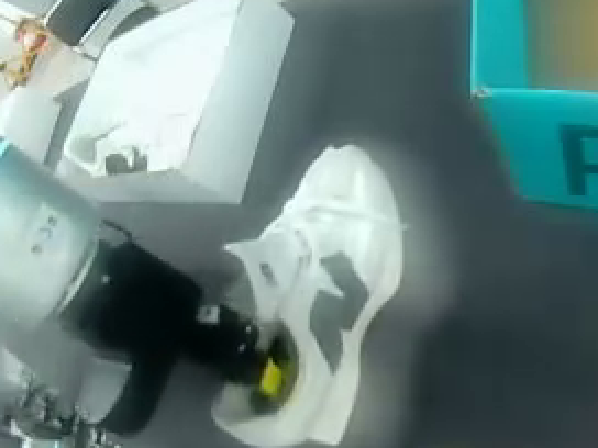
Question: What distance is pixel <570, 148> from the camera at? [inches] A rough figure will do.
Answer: ~11 inches

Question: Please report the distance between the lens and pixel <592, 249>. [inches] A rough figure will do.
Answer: ~13 inches

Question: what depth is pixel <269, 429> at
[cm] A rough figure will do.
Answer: ~36 centimeters

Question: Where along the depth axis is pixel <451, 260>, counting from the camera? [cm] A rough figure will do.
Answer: ~40 centimeters

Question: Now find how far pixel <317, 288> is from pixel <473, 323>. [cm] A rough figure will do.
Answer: ~14 centimeters

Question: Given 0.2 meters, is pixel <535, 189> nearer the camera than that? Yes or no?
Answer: No

